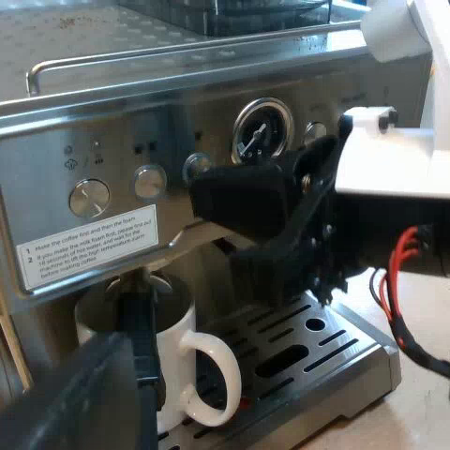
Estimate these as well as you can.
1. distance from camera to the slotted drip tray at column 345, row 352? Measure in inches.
about 19.6 in
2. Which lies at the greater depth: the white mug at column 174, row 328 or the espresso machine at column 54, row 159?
the white mug
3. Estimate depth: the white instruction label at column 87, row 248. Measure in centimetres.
about 27.5 cm
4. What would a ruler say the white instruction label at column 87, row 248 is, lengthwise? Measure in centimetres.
about 6.8 cm
